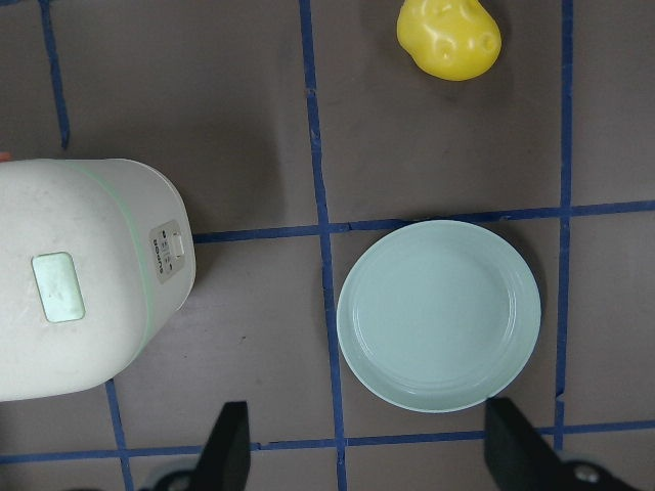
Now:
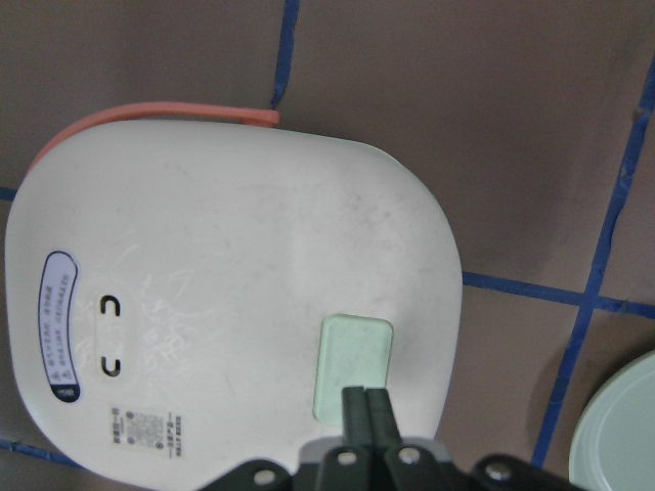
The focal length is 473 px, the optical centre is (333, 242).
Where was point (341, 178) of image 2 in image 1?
[16, 179]
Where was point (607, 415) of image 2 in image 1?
[360, 306]
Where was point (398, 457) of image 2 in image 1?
on the gripper
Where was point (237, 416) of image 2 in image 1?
[4, 332]
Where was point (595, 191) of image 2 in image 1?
[299, 152]
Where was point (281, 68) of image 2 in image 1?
[63, 121]
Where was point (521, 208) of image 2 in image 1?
[255, 176]
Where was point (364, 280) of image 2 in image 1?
[44, 232]
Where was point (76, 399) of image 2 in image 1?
out of view
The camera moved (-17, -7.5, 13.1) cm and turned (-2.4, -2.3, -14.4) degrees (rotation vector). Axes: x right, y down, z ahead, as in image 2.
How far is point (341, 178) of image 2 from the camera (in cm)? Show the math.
Same point in image 1: (16, 179)
Lens distortion: small
With the camera's turn undone = (16, 179) rotated by (2.4, 2.3, 14.4) degrees = (67, 87)
Disparity in x = 67 − 341 = -274 px
Pixels from centre = 67 − 333 = -266 px
Depth = (focal length × move right − pixels from centre × move ahead) / disparity = (473 × (-17) − (-266) × 13.1) / (-274) = (-8041 − (-3484.6)) / (-274) = -4556.4 / (-274) = 16.6 cm
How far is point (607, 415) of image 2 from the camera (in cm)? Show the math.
Same point in image 1: (360, 306)
Lens distortion: small
With the camera's turn undone = (360, 306) rotated by (2.4, 2.3, 14.4) degrees = (364, 293)
Disparity in x = 364 − 607 = -243 px
Pixels from centre = 364 − 333 = 31 px
Depth = (focal length × move right − pixels from centre × move ahead) / disparity = (473 × (-17) − 31 × 13.1) / (-243) = (-8041 − 406.1) / (-243) = -8447.1 / (-243) = 34.8 cm
